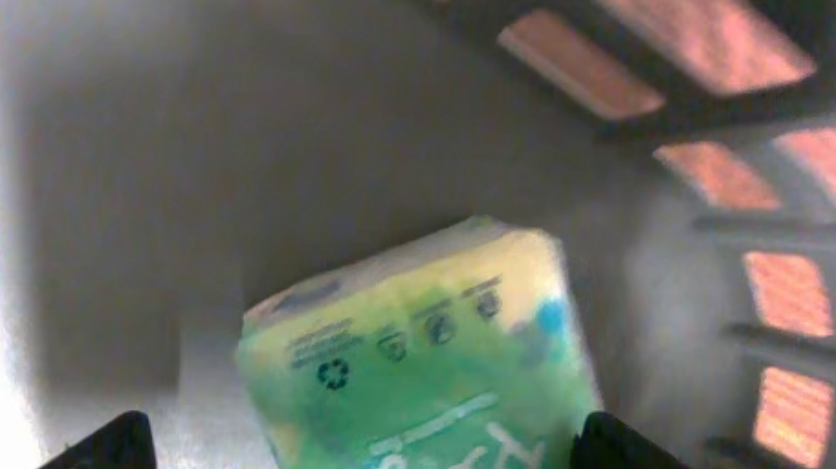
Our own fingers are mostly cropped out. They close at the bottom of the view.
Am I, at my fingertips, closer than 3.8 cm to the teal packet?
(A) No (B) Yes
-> B
